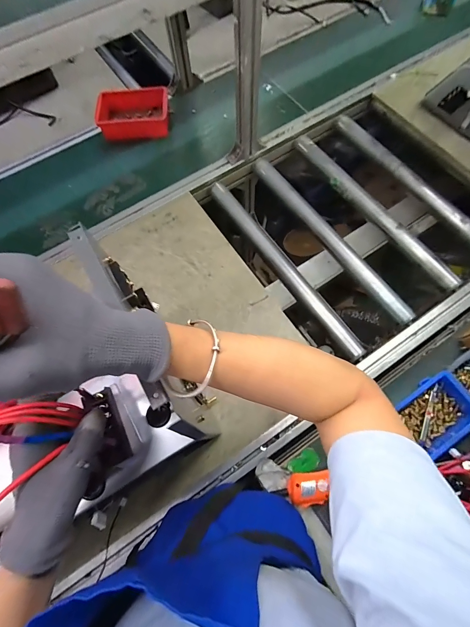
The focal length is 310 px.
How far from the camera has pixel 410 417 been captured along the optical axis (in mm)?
560

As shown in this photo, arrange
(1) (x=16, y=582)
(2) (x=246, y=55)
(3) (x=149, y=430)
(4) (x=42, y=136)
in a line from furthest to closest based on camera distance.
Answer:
(4) (x=42, y=136), (2) (x=246, y=55), (3) (x=149, y=430), (1) (x=16, y=582)

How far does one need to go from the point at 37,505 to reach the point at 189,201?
0.709 metres

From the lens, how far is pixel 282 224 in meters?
1.626

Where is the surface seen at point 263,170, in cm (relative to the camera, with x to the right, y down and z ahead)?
(8.1, -40.2, 85.9)

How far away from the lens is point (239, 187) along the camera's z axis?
92.4 cm

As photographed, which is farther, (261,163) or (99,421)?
(261,163)

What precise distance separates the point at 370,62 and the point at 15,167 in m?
1.163

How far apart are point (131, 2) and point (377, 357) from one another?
30.05 inches

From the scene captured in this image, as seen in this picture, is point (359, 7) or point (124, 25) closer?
point (124, 25)

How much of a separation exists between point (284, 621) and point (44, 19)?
716 mm

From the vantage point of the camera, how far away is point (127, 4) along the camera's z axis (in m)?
0.479

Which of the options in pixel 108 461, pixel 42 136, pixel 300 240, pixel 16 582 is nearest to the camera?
pixel 16 582

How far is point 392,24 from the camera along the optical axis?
1.037 meters

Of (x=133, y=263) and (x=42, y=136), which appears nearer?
(x=133, y=263)

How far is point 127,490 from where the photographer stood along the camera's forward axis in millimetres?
566

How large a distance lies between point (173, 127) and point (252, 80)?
1.064ft

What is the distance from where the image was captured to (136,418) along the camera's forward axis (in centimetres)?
37.9

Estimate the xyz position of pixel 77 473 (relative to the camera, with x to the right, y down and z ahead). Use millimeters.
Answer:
(-135, 137, 262)

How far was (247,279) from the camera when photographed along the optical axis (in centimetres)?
71.5

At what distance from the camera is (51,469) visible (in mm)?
260

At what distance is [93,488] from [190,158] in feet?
2.686

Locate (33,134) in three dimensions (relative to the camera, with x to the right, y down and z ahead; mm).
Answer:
(-627, -555, 950)
